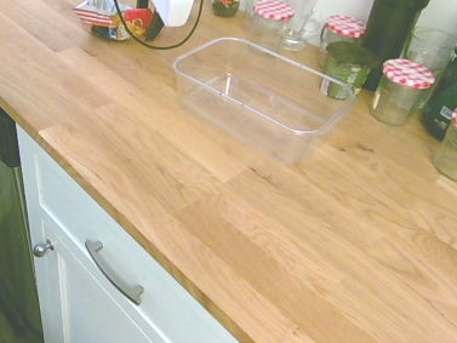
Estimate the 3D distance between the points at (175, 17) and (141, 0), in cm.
14.4
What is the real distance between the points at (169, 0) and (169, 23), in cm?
4.4
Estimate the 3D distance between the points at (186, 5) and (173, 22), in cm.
3.7
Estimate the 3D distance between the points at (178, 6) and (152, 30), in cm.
11.8
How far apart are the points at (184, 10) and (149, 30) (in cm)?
12.2
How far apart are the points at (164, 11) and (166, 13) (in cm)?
1.7
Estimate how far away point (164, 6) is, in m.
0.834
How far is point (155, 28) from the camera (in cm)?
91.3
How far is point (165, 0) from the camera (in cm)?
82.7
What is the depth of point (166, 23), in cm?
83.5
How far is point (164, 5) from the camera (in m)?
0.833
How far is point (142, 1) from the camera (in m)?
0.939
